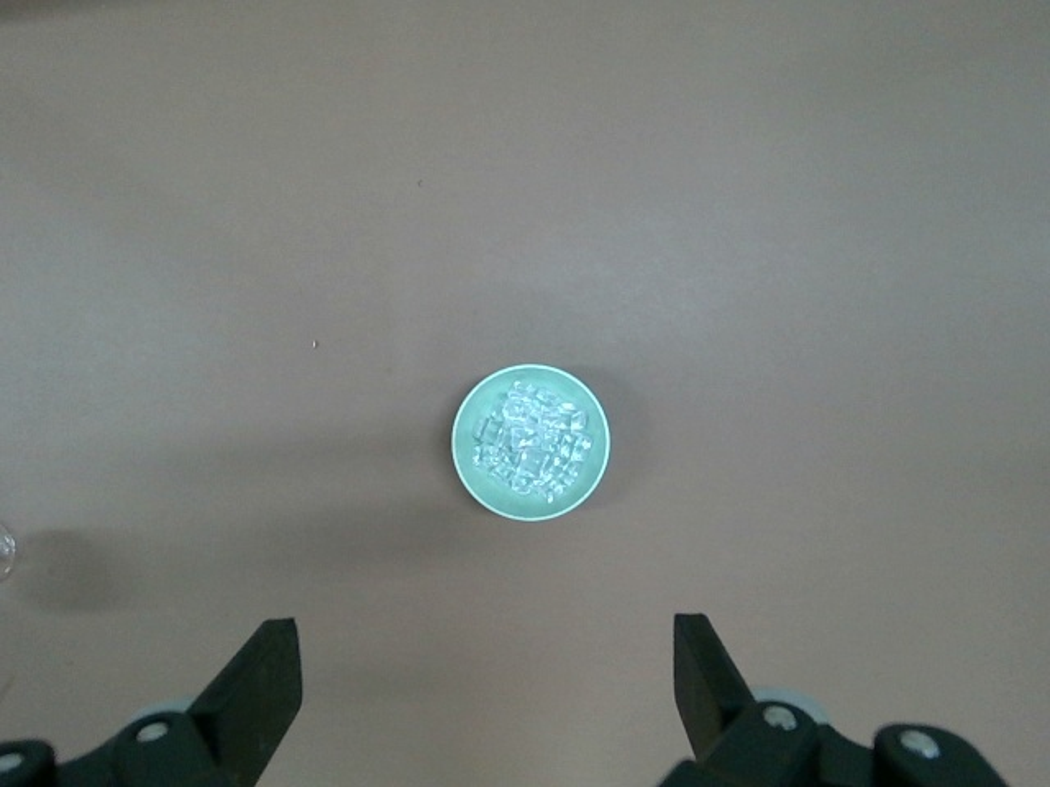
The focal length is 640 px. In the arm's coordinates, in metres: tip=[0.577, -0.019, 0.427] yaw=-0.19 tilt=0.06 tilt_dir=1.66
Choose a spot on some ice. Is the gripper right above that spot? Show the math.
Ice: at (529, 436)
Spot straight below the gripper: (520, 437)
Offset right in the picture ~ 0.007 m
Offset up in the picture ~ 0.000 m
Picture right, in the arm's axes = (cos(yaw), sin(yaw)) = (cos(-0.19), sin(-0.19)) = (0.982, -0.189)
Picture up, in the arm's axes = (-sin(yaw), cos(yaw)) = (0.189, 0.982)
Move = offset right * picture right + offset up * picture up = 0.007 * (0.982, -0.189) + 0.000 * (0.189, 0.982) = (0.007, -0.001) m
New position = tip + move = (0.577, -0.019) + (0.007, -0.001) = (0.584, -0.020) m
Distance to move = sqrt(0.007**2 + (-0.001)**2) = 0.007 m
Lined up (within 0.02 m)? 0.007 < 0.02, so yes
